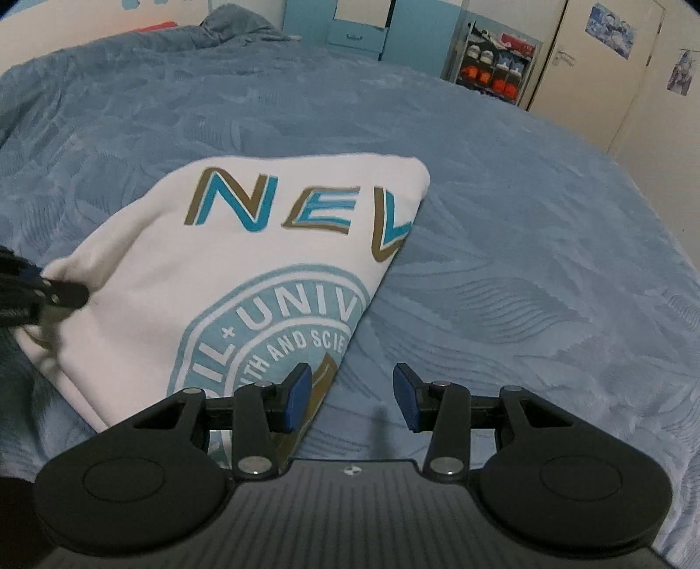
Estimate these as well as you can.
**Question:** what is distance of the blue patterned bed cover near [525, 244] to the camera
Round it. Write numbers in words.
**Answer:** Thirty centimetres.

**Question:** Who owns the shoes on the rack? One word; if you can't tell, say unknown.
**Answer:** Unknown

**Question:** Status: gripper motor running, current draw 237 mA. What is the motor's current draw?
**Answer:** The gripper motor is drawing 237 mA.

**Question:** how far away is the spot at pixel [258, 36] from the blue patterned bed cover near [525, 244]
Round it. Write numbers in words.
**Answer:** One hundred thirty-three centimetres.

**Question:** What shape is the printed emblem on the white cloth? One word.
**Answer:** Round

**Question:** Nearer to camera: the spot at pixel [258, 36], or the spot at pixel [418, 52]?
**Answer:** The spot at pixel [258, 36].

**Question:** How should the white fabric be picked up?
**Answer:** Pinch an edge or fold of the fabric gently and lift it slowly so it doesn't snag.

